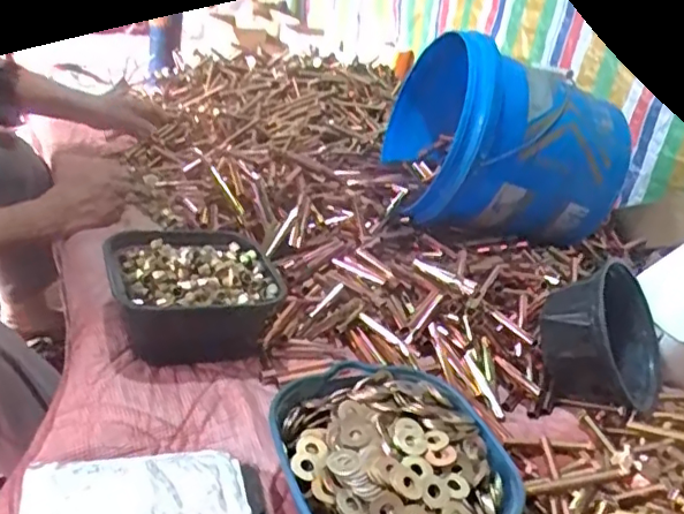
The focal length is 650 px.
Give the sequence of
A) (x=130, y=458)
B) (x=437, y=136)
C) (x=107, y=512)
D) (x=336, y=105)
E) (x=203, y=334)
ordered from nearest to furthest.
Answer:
(x=107, y=512), (x=130, y=458), (x=203, y=334), (x=437, y=136), (x=336, y=105)

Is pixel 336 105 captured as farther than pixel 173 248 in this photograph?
Yes

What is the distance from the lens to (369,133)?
115.9 cm

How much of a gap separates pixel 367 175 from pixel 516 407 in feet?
1.454

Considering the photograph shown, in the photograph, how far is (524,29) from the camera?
4.664 ft

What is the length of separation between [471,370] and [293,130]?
0.531m

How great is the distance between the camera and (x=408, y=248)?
0.895m

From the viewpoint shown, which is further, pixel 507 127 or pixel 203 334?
pixel 507 127

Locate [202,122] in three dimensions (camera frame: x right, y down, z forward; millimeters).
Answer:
(-252, -242, 1163)

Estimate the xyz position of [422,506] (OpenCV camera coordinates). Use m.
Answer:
(0.058, 0.182, 0.470)

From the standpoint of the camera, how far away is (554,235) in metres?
0.910

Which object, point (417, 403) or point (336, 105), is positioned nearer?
point (417, 403)

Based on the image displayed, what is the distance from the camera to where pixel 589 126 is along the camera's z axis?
87.2 cm

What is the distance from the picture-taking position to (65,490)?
1.567 feet

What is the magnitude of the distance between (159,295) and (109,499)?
0.697 ft

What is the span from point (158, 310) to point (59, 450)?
5.69 inches

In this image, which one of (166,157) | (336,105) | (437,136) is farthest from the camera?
(336,105)

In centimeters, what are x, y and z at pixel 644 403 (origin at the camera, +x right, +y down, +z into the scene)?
(33.3, 16.2, 71.1)

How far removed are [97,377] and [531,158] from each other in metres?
0.578

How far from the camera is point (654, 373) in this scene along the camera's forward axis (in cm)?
73.1

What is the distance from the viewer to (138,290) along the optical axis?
63.3cm

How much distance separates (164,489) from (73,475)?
0.068 m

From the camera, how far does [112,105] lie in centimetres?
121.7
